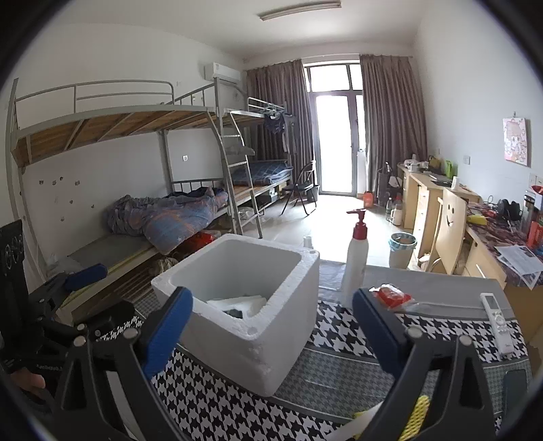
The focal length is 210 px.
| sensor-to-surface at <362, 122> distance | 10.3 feet. |
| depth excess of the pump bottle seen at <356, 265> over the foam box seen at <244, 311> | 0.4 feet. |
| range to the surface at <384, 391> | 0.7 feet. |
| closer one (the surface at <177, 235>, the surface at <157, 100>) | The surface at <177, 235>. |
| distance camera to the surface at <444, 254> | 3.0 feet. |
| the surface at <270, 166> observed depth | 11.9 feet. |
